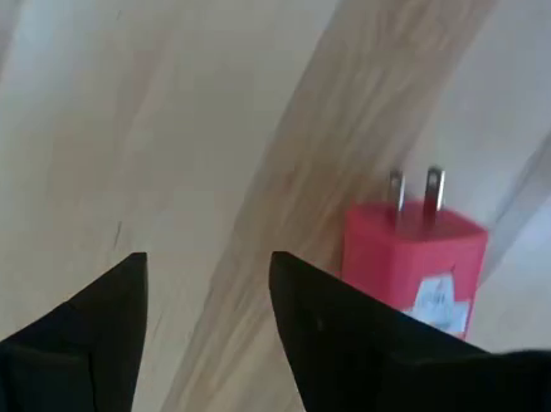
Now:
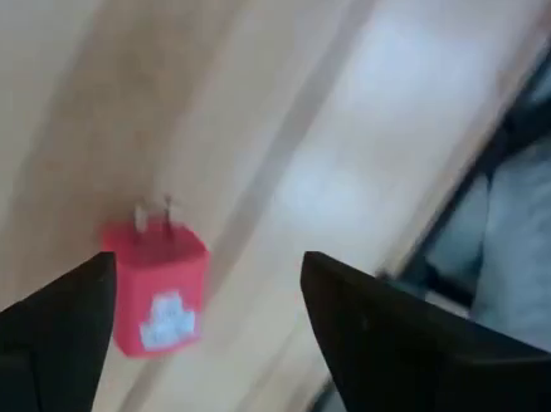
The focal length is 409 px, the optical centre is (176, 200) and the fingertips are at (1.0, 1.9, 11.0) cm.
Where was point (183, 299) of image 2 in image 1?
[454, 278]
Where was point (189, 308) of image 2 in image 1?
[462, 289]
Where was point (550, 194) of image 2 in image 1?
out of view
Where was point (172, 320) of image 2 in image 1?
[441, 306]
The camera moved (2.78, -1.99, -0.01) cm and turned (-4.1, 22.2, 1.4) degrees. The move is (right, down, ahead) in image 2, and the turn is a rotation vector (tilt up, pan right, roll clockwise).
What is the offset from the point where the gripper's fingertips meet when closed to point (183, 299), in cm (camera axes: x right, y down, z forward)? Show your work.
Match in image 1: (454, 278)
Lens distortion: small
Corrected for the turn = (454, 278) rotated by (4.1, -22.2, -1.4) degrees = (263, 234)
Disparity in x = 263 - 183 = 80 px
Pixels from centre = 263 - 176 = 87 px
Depth = (focal length · move right - pixels from centre · move ahead) / disparity = (409 · 2.78 - 87 · (-0.01)) / 80 = (1137.02 - (-0.87)) / 80 = 1137.89 / 80 = 14.2 cm
Right of the camera = (x - centre x) · depth / focal length = (183 - 176) · 14.2 / 409 = 0.2 cm
Down from the camera = (y - centre y) · depth / focal length = (299 - 200) · 14.2 / 409 = 3.4 cm
From the fingertips = (right, down, depth) - fingertips = (0.2, 3.4, 14.2) - (1.0, 1.9, 11.0) = (-0.8, 1.5, 3.2) cm
Between the fingers? no
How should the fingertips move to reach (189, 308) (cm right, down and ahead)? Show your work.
Match in image 1: (462, 289)
Lens distortion: small
Corrected for the turn = (462, 289) rotated by (4.1, -22.2, -1.4) degrees = (268, 243)
Disparity in x = 268 - 189 = 79 px
Pixels from centre = 268 - 176 = 92 px
Depth = (focal length · move right - pixels from centre · move ahead) / disparity = (409 · 2.78 - 92 · (-0.01)) / 79 = (1137.02 - (-0.92)) / 79 = 1137.94 / 79 = 14.4 cm
Right of the camera = (x - centre x) · depth / focal length = (189 - 176) · 14.4 / 409 = 0.5 cm
Down from the camera = (y - centre y) · depth / focal length = (308 - 200) · 14.4 / 409 = 3.8 cm
From the fingertips = (right, down, depth) - fingertips = (0.5, 3.8, 14.4) - (1.0, 1.9, 11.0) = (-0.5, 1.9, 3.4) cm
Between the fingers? no
